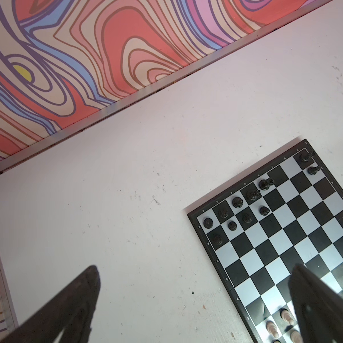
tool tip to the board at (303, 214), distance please 13.3 inches from the fingertips.
